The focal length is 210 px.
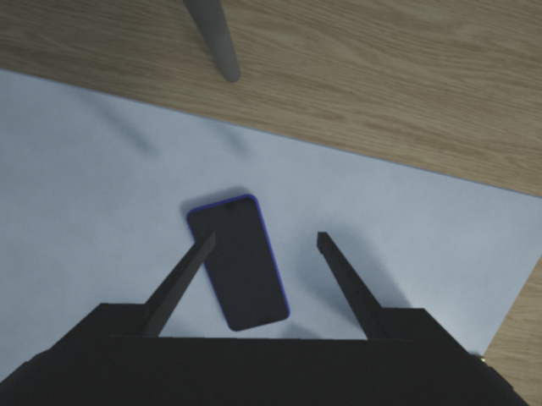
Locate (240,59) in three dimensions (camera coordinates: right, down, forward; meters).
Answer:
(-0.145, -0.692, 0.994)

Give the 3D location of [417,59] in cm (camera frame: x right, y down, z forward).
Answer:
(72.6, -70.9, 101.9)

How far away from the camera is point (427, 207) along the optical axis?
21.9 cm

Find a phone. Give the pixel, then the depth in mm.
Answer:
(241, 262), 218 mm

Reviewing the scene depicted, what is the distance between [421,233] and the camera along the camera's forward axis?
0.225 meters

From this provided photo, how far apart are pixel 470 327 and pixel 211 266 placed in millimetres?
329

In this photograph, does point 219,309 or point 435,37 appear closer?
point 219,309

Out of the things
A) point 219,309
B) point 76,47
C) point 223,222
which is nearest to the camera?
point 223,222

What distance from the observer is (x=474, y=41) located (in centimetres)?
100.8

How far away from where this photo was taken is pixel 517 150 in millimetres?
1144

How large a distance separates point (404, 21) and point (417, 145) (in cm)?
59.2

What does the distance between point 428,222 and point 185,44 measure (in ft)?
3.995

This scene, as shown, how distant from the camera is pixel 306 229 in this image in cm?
22.0

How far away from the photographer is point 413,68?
1.028m

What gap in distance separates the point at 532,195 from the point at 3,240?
1.823 ft

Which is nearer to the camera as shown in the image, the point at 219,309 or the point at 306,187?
the point at 306,187

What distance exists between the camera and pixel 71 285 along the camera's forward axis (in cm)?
22.7

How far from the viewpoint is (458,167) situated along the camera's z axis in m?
1.156
